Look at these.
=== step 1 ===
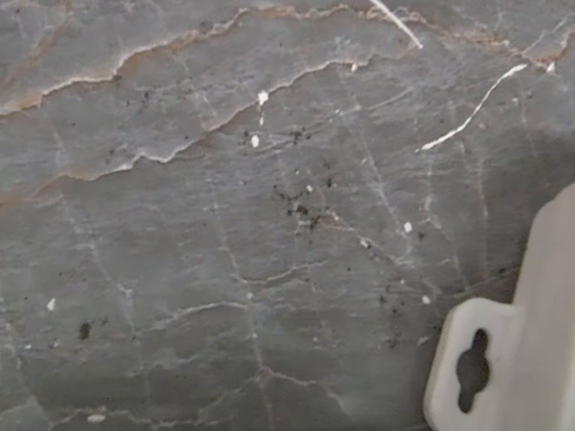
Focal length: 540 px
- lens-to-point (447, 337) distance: 108 mm.
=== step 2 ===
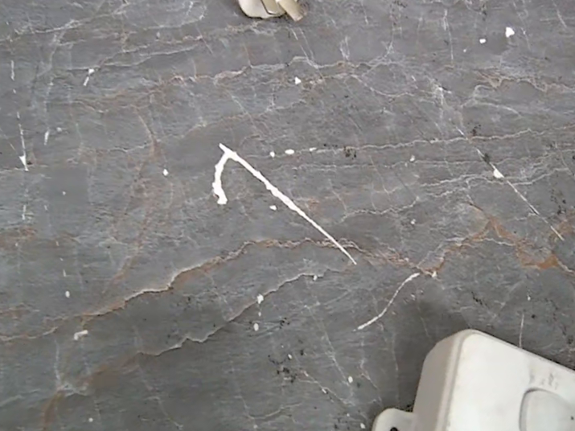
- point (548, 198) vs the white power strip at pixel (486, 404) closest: The white power strip at pixel (486, 404).
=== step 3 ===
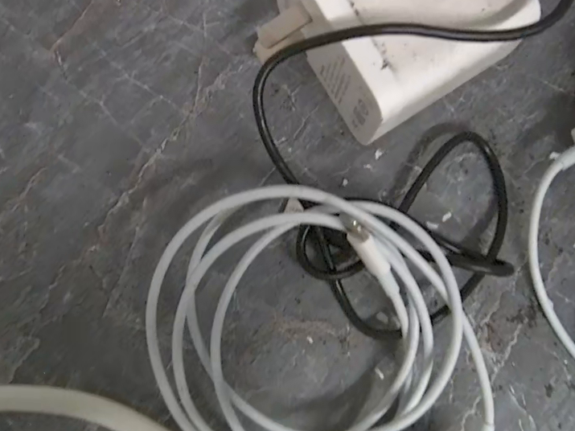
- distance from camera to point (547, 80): 185 mm.
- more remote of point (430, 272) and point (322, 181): Point (322, 181).
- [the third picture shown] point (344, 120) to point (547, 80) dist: 70 mm.
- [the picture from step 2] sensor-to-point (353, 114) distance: 236 mm.
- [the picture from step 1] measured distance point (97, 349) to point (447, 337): 69 mm.
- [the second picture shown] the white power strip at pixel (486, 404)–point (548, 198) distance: 110 mm.
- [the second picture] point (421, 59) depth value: 254 mm.
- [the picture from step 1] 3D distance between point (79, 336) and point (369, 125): 74 mm.
